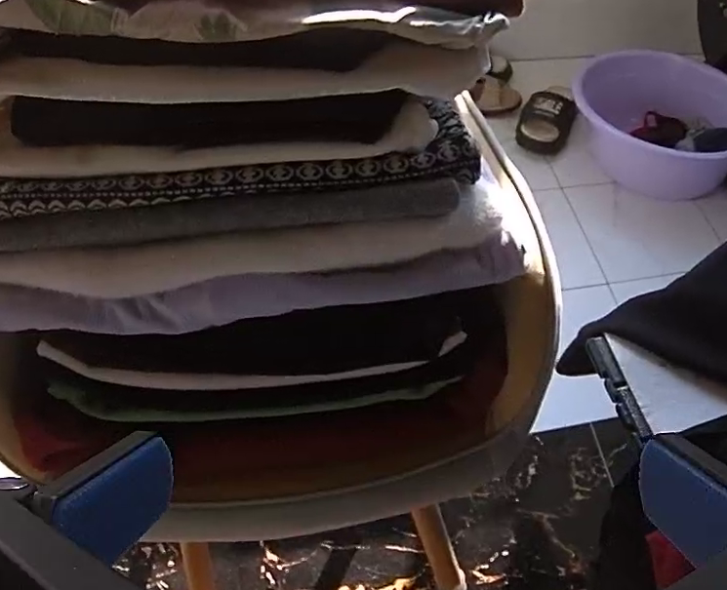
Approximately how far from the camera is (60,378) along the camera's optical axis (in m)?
0.604

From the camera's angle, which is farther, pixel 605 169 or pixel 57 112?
pixel 605 169

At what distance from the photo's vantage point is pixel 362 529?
1075 mm

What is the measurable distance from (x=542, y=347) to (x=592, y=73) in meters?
1.270

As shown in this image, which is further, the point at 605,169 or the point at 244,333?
the point at 605,169

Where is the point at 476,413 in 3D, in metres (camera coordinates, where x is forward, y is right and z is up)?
(0.656, 0.103, -0.109)

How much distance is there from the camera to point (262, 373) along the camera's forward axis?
0.606 metres

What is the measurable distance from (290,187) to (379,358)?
15.8 cm

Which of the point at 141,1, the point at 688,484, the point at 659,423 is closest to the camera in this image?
the point at 688,484

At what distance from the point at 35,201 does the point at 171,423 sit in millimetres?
229

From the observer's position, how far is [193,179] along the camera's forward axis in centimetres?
55.5

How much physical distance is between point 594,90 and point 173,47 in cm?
137.4

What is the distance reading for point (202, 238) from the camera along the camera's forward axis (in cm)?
57.3

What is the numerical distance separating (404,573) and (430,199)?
2.173 feet

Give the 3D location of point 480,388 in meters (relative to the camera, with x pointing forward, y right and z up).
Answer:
(0.648, 0.105, -0.085)

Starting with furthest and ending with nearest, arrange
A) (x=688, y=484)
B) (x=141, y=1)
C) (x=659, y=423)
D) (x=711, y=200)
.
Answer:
1. (x=711, y=200)
2. (x=659, y=423)
3. (x=141, y=1)
4. (x=688, y=484)

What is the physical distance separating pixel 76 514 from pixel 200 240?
0.490 meters

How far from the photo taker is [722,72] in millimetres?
1603

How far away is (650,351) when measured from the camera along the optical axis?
2.127 ft

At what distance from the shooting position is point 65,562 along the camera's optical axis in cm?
7.4

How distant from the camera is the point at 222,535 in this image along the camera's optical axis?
0.657 meters

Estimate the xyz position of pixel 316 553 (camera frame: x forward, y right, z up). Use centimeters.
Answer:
(105.0, -7.3, -38.9)

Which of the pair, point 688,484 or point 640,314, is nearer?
point 688,484
